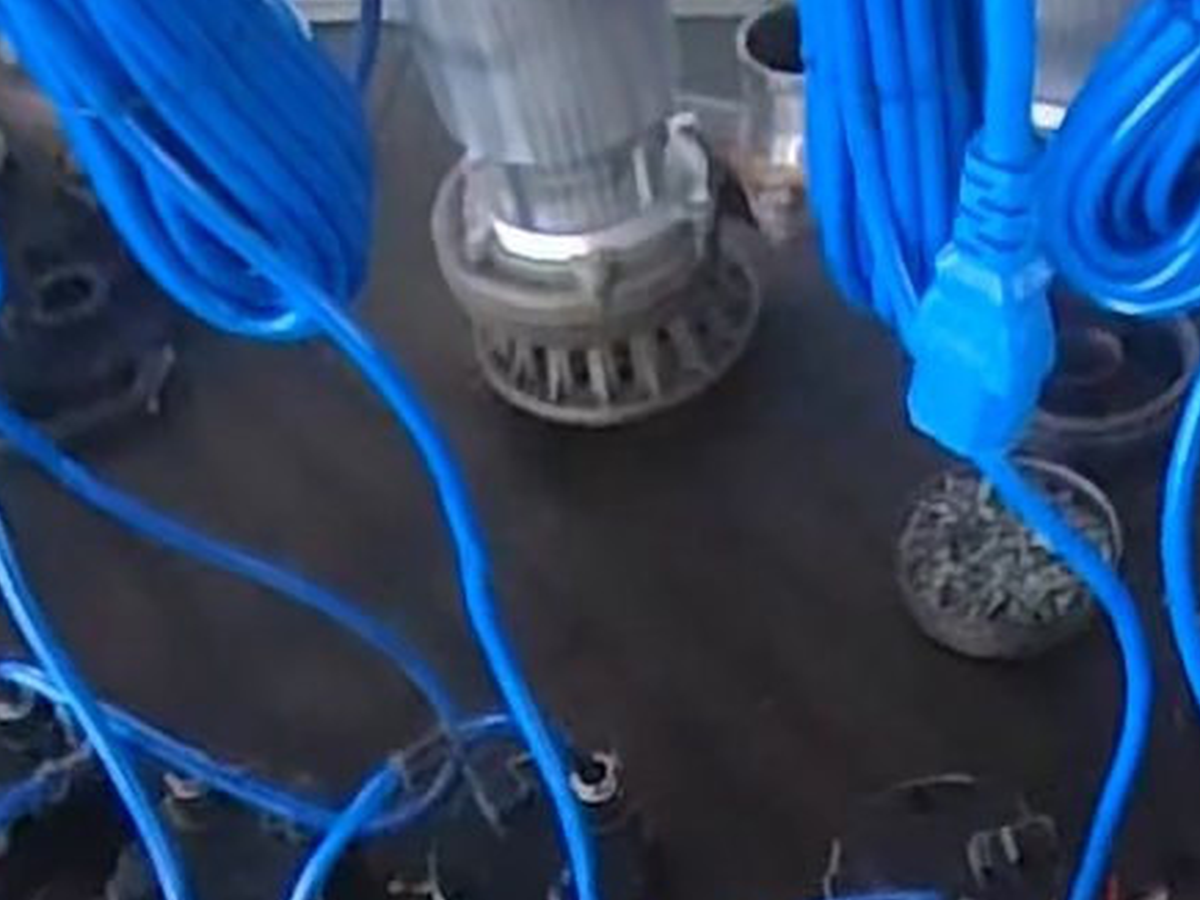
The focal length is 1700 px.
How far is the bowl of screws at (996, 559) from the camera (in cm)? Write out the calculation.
Edges: (893, 554), (1123, 554)
Real size ≈ 11.0 cm
Size in the image = 1123 − 893 = 230 px
Depth = focal length × real size / size in the image = 1700 × 11.0 / 230 = 81.3 cm
